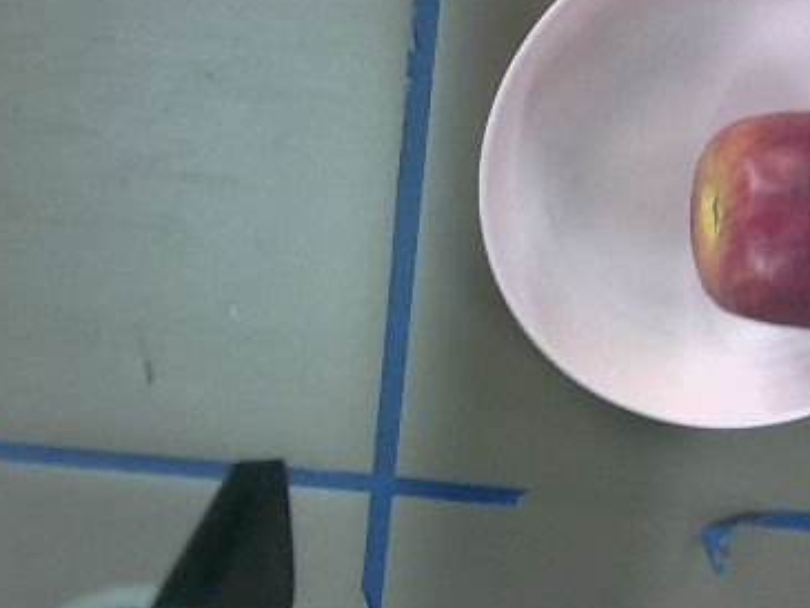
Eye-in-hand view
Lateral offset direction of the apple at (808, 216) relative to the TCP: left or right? Right.
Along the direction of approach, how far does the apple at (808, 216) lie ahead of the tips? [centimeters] About 17.0 cm.
